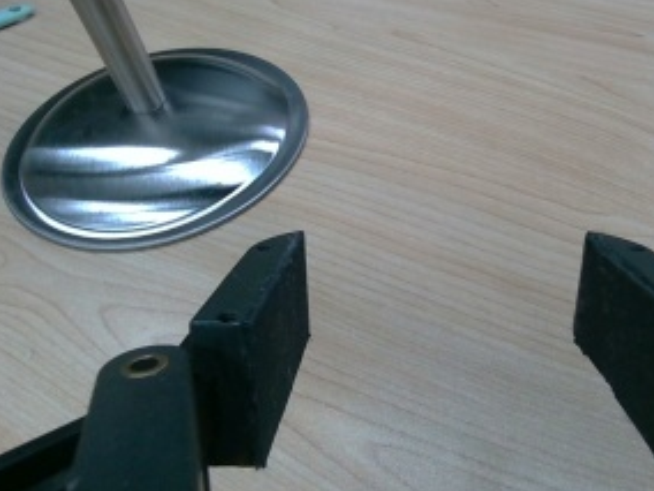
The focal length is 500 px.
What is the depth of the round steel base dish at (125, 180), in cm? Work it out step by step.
True span ≈ 14.4 cm
Edges: (5, 198), (305, 102)
Apparent span = √((305 - 5)² + (198 - 102)²) = 315 px
Distance from the camera = focal length × true span / apparent span = 500 × 14.4 / 315 = 22.9 cm
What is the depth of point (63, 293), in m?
0.196
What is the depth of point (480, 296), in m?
0.193
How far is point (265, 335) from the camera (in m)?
0.077
